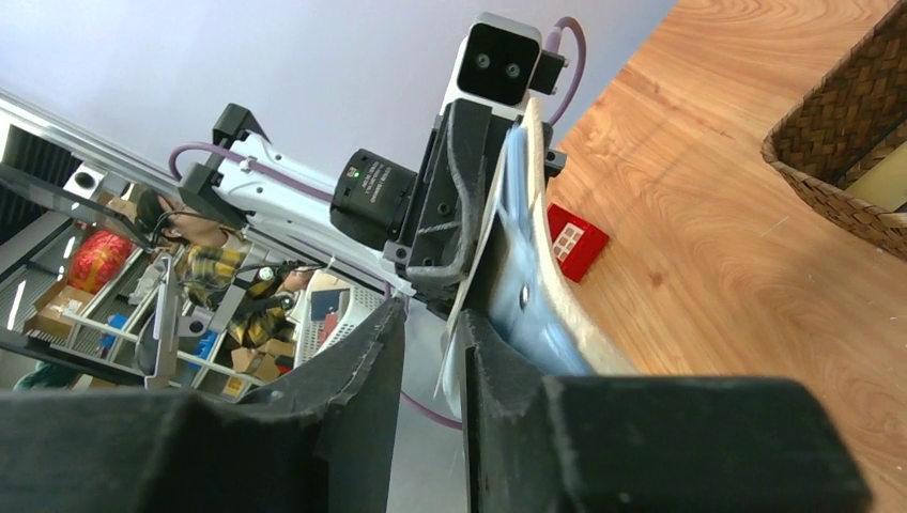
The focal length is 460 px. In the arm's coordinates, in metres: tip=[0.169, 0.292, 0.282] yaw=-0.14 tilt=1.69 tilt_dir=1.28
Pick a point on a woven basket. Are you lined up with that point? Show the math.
Woven basket: at (835, 136)
Going straight down, the gripper lands: below the picture
Error right in the picture ~ 0.142 m
Error up in the picture ~ 0.189 m
Picture right, in the arm's axes = (cos(yaw), sin(yaw)) = (cos(-0.14), sin(-0.14)) = (0.990, -0.140)
Picture up, in the arm's axes = (-sin(yaw), cos(yaw)) = (0.140, 0.990)
Move = error right * picture right + error up * picture up = 0.142 * (0.990, -0.140) + 0.189 * (0.140, 0.990) = (0.167, 0.167) m
Goal = tip + move = (0.169, 0.292) + (0.167, 0.167) = (0.336, 0.459) m
Length of the move = sqrt(0.167**2 + 0.167**2) = 0.236 m
Lined up (within 0.02 m)? 0.236 >= 0.02, so no
